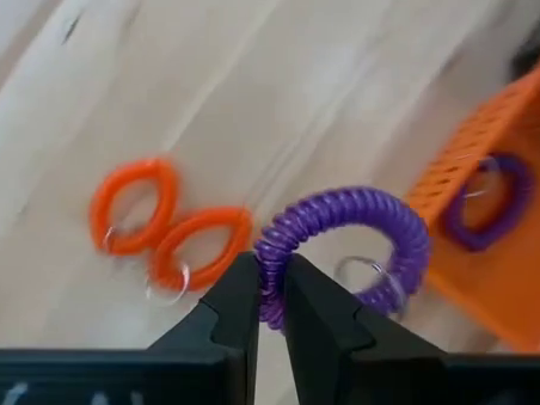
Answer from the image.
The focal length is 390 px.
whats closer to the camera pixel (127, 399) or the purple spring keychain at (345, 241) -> pixel (127, 399)
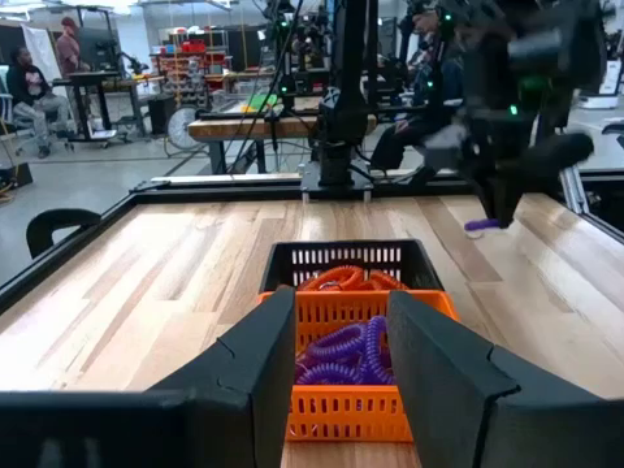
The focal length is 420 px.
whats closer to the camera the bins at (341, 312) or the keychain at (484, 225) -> bins
